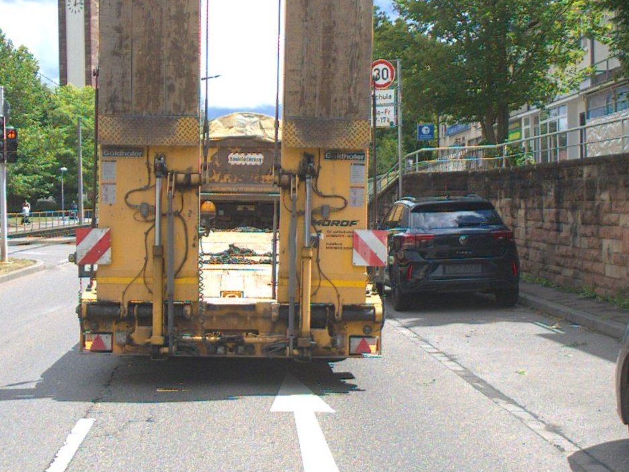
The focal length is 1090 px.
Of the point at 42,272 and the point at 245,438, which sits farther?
the point at 42,272

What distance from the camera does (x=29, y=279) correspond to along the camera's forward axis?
69.0 ft

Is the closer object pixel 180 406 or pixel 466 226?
pixel 180 406

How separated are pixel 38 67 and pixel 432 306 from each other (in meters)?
57.4

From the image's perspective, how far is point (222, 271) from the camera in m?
10.4

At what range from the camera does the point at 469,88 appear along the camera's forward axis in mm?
25304

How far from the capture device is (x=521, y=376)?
981 centimetres

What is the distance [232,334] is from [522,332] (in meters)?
4.87

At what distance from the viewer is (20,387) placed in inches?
353

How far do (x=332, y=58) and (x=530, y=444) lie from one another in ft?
11.2

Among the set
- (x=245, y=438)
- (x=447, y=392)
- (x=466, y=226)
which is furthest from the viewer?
(x=466, y=226)

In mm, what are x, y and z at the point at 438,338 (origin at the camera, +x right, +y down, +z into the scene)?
(1413, 1118, 12551)

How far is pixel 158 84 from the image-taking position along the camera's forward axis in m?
8.74

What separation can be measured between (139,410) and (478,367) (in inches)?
143

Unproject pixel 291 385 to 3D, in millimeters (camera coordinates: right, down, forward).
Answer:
(-196, 1206, 9283)

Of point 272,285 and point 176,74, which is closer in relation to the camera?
point 176,74

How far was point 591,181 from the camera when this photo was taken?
601 inches

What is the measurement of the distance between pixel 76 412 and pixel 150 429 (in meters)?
0.97

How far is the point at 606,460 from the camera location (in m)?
6.76

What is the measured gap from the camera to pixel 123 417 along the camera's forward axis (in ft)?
25.8

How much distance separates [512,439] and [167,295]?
3059 millimetres

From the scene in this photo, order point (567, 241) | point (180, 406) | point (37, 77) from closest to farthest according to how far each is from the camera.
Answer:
point (180, 406)
point (567, 241)
point (37, 77)

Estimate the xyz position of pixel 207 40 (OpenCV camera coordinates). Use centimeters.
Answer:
(-88, -152, 881)
